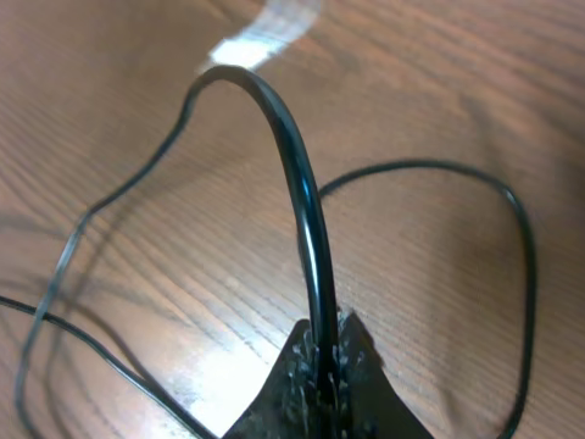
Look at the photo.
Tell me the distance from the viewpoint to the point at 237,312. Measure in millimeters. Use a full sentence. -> Measured from the camera, the point at 237,312 is 226 mm away.
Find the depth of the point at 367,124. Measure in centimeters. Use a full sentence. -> From where the picture was taken, the point at 367,124 is about 23.0 cm away.
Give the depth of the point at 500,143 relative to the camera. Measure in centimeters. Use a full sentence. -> The point at 500,143 appears at a camera distance of 20.8 cm.
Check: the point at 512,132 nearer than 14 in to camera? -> yes
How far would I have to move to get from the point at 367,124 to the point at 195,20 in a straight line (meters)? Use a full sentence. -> The vector from the point at 367,124 to the point at 195,20 has a length of 0.148 m.
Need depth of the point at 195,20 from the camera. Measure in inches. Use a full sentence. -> The point at 195,20 lies at roughly 11.0 in from the camera.
